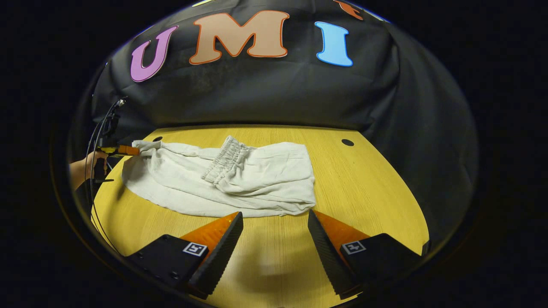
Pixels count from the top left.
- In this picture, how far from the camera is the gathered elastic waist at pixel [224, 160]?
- 11.2 in.
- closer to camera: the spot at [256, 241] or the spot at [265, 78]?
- The spot at [256, 241].
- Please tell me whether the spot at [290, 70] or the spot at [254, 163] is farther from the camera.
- The spot at [290, 70].
